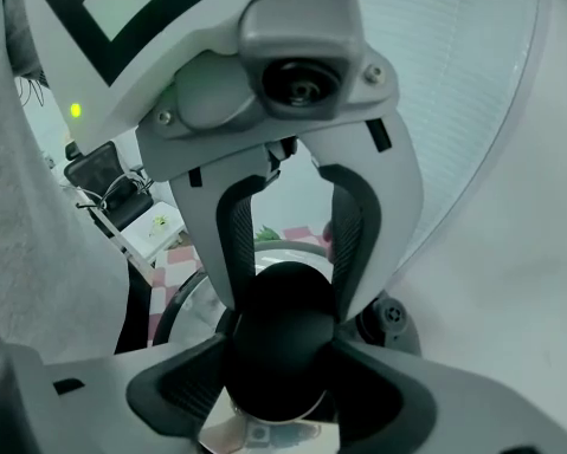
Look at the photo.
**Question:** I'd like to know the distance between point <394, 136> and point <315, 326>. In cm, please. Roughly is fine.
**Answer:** I get 9 cm.

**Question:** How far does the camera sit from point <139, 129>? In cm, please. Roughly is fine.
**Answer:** It's 8 cm away.

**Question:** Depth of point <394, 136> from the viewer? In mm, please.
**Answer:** 69 mm or so.

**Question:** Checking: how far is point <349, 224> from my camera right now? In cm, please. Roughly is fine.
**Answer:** 10 cm from the camera.

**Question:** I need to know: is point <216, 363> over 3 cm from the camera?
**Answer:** yes

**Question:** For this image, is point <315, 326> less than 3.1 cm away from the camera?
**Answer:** no

